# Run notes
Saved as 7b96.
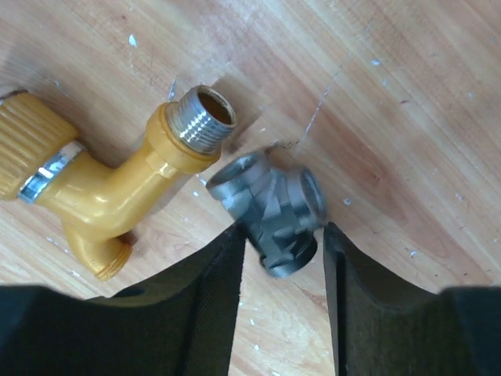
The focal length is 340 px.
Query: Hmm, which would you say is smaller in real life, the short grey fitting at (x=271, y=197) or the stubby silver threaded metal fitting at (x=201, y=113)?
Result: The stubby silver threaded metal fitting.
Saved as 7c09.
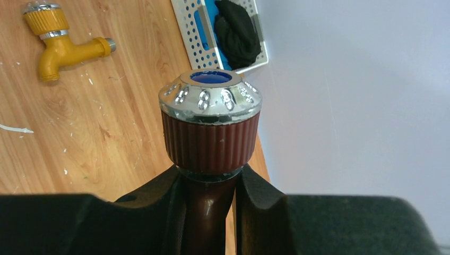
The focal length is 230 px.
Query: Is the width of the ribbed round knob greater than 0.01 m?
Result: Yes.
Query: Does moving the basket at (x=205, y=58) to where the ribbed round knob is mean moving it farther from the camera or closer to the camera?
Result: Closer.
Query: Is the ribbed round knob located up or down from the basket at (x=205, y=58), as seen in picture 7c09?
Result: Down.
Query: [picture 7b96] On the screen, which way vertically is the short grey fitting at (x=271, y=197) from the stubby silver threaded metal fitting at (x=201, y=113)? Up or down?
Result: Down.
